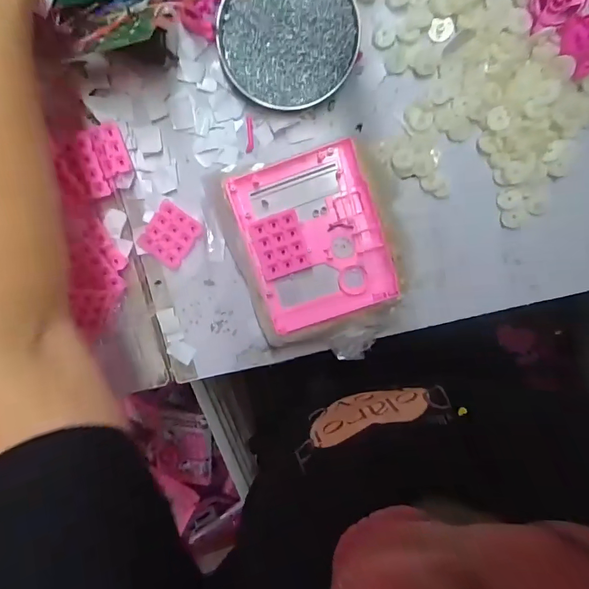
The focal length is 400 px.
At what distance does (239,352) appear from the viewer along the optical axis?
457 mm

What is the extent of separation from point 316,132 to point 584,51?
0.852ft

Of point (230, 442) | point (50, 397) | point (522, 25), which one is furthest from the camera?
point (230, 442)

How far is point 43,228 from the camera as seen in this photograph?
0.852 feet

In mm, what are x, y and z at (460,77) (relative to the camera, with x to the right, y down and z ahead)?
(170, -222, 405)

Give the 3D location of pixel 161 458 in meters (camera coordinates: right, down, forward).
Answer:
(-0.292, 0.362, 0.871)

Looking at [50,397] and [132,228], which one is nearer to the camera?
[50,397]

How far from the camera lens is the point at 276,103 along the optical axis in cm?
40.4

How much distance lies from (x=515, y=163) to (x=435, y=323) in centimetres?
18.4

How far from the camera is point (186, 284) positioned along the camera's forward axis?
44.4cm

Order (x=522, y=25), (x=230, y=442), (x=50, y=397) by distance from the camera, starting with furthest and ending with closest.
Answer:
(x=230, y=442)
(x=522, y=25)
(x=50, y=397)

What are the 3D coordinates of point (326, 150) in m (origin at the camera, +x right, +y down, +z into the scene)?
(0.031, -0.141, 0.387)

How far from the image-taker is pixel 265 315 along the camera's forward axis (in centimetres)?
40.9

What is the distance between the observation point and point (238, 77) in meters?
0.395

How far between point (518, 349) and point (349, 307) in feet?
2.469

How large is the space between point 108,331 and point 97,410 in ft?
0.585

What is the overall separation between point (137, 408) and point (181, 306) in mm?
552

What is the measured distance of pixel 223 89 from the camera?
1.351ft

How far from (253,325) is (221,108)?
0.235 m

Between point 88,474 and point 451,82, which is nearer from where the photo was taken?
point 88,474

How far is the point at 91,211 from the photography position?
395 mm

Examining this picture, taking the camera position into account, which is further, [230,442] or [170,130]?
[230,442]

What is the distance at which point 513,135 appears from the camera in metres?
0.407
